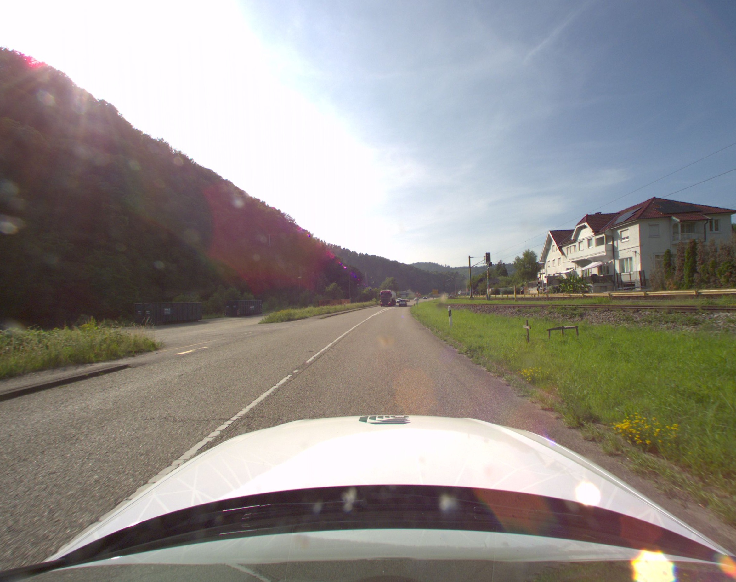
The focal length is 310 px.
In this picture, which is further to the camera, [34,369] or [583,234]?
[583,234]

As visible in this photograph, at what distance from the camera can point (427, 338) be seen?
12064mm

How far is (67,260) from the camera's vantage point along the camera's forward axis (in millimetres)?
82348

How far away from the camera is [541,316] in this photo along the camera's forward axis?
1387 centimetres

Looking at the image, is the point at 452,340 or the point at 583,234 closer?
the point at 452,340

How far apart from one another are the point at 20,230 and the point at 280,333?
95059mm

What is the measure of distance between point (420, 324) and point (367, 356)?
11.2 m

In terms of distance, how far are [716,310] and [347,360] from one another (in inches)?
399

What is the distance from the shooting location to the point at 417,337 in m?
12.5

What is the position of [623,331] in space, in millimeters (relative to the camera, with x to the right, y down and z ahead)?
(7024, 1085, 8066)

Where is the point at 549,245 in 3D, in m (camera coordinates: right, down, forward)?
(35.65, -8.79, 58.53)

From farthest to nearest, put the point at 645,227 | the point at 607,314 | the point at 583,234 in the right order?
the point at 583,234 > the point at 645,227 > the point at 607,314

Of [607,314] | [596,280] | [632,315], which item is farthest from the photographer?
[596,280]

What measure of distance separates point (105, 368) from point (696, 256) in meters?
35.7

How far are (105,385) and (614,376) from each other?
8.72 m

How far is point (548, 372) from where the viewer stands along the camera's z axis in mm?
5174

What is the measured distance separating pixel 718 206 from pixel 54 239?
123 meters

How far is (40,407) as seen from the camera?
478cm

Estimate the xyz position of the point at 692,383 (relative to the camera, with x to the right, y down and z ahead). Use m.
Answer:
(3.80, 1.07, 3.39)

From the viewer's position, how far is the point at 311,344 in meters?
11.0

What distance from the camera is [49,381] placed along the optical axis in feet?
19.8

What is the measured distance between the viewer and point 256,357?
8787 millimetres

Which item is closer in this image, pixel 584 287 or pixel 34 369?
pixel 34 369
